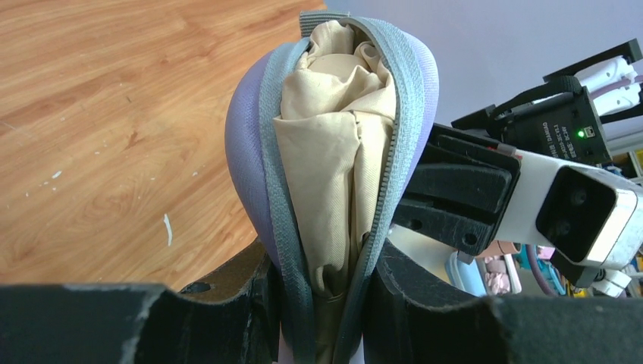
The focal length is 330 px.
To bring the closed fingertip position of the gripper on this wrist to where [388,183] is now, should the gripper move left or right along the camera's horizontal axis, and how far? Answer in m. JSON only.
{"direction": "right", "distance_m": 0.018}

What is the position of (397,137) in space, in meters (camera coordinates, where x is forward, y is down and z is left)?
(0.089, -0.013, -0.019)

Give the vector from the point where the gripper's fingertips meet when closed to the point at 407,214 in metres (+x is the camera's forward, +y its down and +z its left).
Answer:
(0.046, 0.000, -0.049)

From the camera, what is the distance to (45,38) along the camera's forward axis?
12.17 inches

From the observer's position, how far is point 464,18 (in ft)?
2.08

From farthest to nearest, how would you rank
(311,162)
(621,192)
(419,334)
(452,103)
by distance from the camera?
1. (452,103)
2. (621,192)
3. (311,162)
4. (419,334)

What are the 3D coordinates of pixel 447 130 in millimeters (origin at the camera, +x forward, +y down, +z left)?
(206, -35, -76)

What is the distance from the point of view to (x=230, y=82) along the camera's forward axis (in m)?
0.45

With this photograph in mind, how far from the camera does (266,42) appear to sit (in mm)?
521

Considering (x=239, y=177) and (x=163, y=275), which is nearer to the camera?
(x=239, y=177)

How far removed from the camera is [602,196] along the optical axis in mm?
153

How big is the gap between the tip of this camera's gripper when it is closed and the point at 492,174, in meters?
0.10

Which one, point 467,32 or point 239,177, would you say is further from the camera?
point 467,32

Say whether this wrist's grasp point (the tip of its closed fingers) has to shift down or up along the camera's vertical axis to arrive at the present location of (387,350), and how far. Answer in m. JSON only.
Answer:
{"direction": "down", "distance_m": 0.022}

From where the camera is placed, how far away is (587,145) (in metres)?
0.22

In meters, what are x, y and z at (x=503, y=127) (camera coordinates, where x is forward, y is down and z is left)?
(0.254, -0.045, -0.137)

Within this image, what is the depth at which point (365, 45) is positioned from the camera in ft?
0.32

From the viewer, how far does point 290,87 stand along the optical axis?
0.09 metres

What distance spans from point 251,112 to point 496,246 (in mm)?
751

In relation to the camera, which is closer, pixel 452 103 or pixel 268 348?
pixel 268 348

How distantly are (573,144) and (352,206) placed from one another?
0.21 meters

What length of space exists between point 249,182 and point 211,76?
1.281 ft

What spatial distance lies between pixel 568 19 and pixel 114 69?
706 mm

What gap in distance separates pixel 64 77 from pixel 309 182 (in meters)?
0.35

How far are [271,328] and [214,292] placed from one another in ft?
0.11

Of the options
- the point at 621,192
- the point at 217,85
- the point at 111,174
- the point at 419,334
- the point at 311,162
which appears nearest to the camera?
the point at 419,334

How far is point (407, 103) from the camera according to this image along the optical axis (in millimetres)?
90
